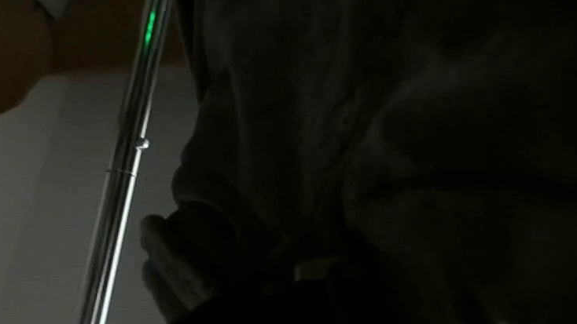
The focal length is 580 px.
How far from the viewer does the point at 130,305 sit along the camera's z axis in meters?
1.739

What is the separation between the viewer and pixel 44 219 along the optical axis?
1932 millimetres

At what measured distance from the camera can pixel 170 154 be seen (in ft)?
6.055

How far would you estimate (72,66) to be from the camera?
5.174ft

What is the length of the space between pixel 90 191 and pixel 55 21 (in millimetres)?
600

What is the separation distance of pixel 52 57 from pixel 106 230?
128.7cm

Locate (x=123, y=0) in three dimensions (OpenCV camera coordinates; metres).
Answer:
(-0.408, -0.398, 1.424)

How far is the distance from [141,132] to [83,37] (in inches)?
43.92

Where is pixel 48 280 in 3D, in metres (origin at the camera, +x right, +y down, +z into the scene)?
(-0.786, 0.389, 1.839)

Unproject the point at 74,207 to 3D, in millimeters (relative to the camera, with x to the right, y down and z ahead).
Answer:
(-723, 154, 1909)

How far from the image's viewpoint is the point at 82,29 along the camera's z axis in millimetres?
1502

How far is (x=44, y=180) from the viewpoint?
78.38 inches

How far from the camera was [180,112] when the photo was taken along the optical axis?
73.74 inches

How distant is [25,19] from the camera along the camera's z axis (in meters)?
1.490

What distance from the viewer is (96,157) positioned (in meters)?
1.958
